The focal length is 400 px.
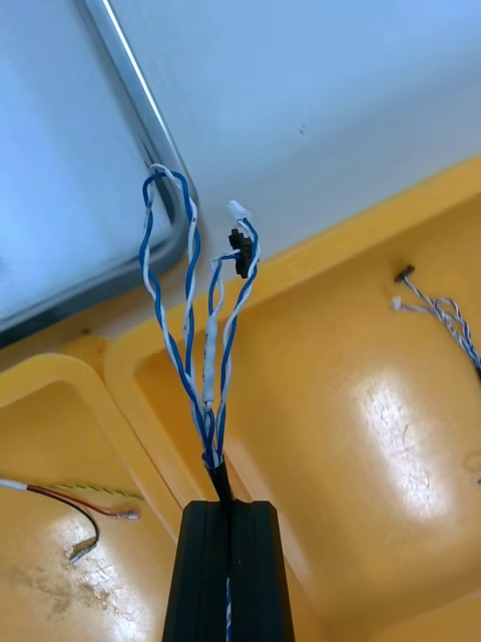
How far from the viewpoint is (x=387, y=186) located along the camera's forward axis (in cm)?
24.7

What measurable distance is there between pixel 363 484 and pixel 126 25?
336 mm

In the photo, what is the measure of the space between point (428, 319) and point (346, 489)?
0.447 ft

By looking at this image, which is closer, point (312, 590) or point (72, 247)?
point (72, 247)

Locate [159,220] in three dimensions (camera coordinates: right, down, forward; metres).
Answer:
(-0.044, -0.061, 0.242)

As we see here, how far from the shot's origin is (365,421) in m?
0.278

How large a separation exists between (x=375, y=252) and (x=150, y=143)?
150 mm

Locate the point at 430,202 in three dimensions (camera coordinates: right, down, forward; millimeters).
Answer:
(94, -56, 185)

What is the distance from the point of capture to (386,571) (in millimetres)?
307

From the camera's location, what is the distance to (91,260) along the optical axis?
24.8 cm

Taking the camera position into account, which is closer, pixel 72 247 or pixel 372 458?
pixel 72 247

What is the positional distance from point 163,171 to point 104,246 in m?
0.064

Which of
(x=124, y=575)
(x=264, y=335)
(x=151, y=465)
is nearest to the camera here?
(x=151, y=465)

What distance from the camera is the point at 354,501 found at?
29.2 cm

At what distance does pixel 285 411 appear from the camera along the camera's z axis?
27.6 centimetres

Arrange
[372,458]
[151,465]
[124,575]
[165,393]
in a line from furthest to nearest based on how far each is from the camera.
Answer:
[124,575] > [372,458] > [165,393] > [151,465]

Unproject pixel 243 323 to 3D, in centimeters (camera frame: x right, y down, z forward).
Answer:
(0.7, 0.2, 26.3)

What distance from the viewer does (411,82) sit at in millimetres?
234

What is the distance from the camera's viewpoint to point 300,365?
0.269 metres

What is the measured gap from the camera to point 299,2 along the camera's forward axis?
22.5 cm

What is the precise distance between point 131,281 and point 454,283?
20.5 centimetres

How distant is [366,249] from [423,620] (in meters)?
0.315
